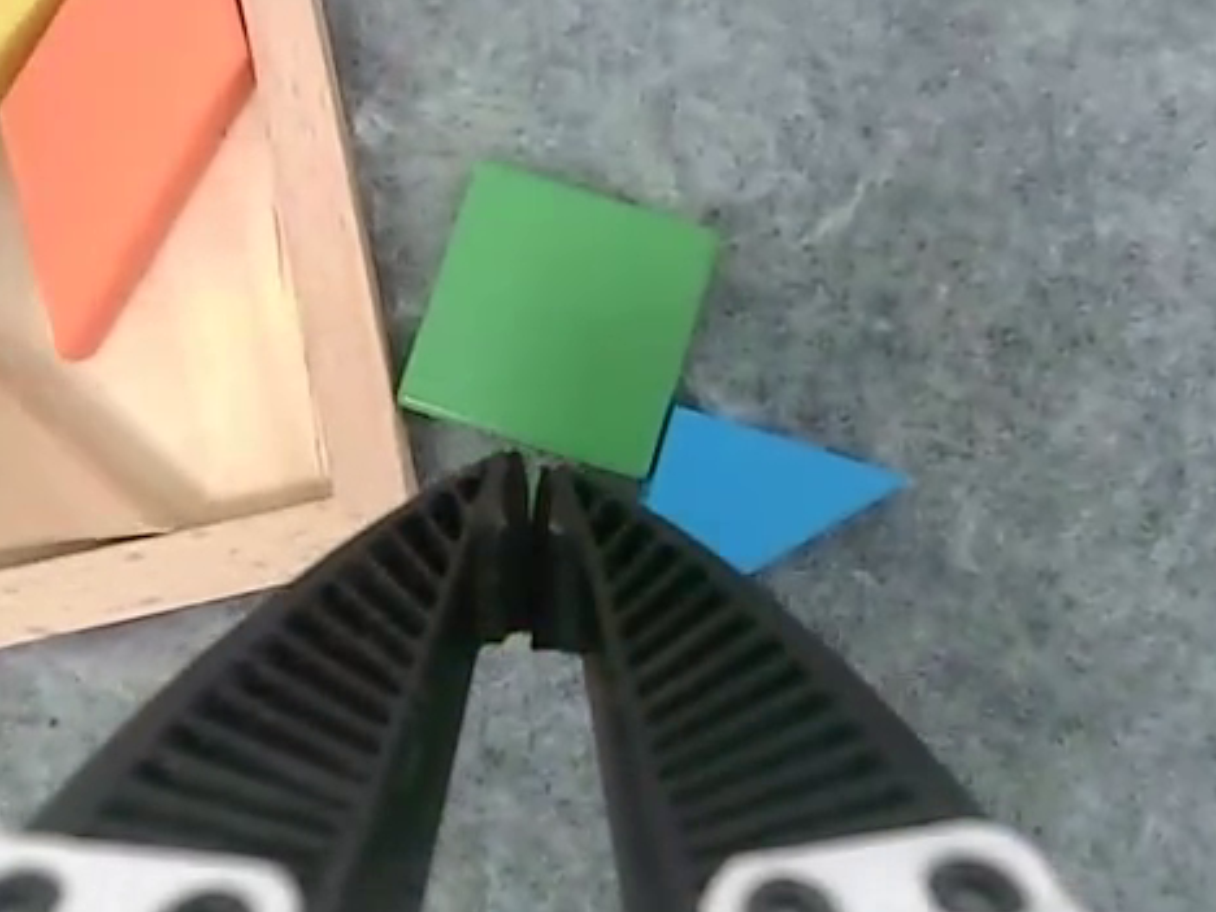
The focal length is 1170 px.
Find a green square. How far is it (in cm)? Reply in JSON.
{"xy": [570, 292], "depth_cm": 16.1}
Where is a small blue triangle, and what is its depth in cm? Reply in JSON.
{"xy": [754, 494], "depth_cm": 15.9}
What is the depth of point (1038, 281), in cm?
17.4
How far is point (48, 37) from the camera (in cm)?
16.1
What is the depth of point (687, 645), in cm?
9.6
